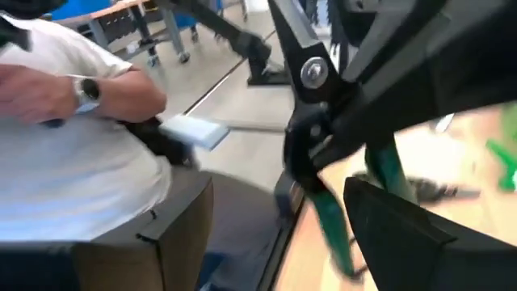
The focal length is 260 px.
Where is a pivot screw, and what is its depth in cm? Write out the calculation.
Position in the image: (314, 71)
Edges: (314, 56), (314, 89)
Size in the image = 89 - 56 = 33 px
True size ≈ 1.0 cm
Distance from the camera = focal length · true size / size in the image = 260 · 1.0 / 33 = 7.9 cm
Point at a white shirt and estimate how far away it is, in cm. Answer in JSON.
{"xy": [73, 179], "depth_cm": 53.6}
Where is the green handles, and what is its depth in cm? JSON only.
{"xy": [331, 222], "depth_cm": 11.3}
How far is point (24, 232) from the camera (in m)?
0.491
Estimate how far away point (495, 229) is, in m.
0.321
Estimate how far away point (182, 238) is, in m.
0.073
